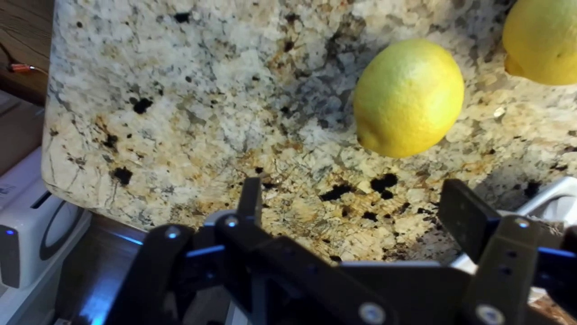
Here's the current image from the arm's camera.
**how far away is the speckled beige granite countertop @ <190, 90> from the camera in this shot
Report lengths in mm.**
242 mm

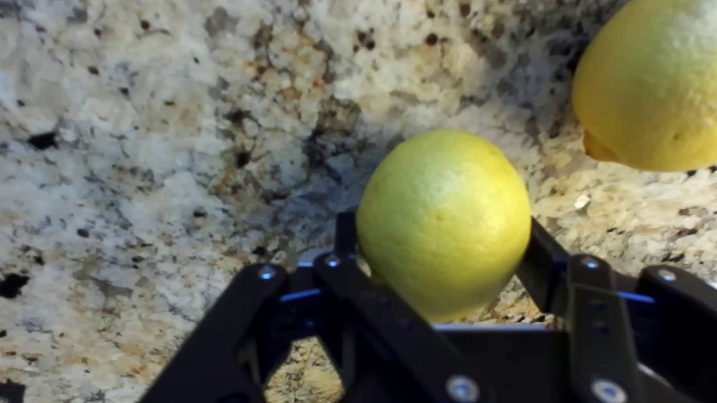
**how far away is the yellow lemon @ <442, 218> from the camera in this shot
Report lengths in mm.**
126 mm

